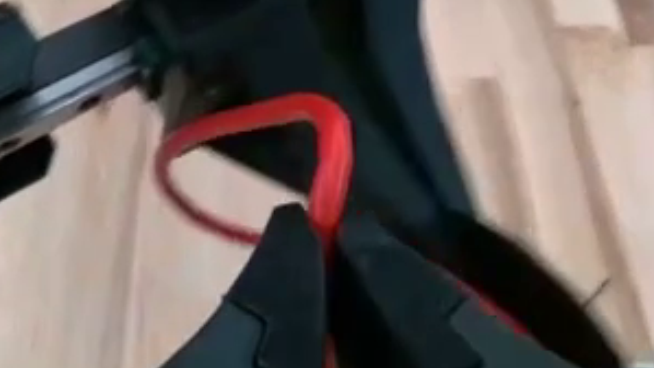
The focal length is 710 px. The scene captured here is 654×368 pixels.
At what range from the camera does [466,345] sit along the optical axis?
0.222 feet

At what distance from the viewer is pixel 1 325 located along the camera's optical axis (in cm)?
35.6

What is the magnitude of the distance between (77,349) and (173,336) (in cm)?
4.9

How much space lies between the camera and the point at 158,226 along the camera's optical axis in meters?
0.39

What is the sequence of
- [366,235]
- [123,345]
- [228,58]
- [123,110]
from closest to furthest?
[366,235] → [228,58] → [123,345] → [123,110]

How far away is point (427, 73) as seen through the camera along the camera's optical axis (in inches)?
6.30

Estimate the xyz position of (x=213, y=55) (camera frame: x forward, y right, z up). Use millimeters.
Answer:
(138, -23, 26)

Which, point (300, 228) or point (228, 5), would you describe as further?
point (228, 5)

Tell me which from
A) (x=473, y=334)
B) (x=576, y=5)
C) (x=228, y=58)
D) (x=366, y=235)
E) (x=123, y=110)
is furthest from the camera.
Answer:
(x=576, y=5)

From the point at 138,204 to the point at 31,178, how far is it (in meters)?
0.23

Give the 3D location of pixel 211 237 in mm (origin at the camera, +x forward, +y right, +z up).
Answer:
(390, -65, -29)

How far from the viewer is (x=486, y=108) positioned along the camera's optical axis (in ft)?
1.46

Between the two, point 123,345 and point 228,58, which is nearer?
point 228,58

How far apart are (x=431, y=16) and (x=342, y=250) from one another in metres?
0.41

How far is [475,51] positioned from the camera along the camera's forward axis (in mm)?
463

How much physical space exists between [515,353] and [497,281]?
8.9cm

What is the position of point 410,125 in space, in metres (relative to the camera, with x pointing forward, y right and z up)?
(0.156, 0.017, 0.013)

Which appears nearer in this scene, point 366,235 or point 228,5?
point 366,235

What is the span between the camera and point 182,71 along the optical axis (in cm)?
14.1

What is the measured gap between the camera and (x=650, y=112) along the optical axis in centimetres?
45.2

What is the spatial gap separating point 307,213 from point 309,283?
0.02 metres

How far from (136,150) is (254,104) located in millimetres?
280

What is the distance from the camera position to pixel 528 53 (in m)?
0.47
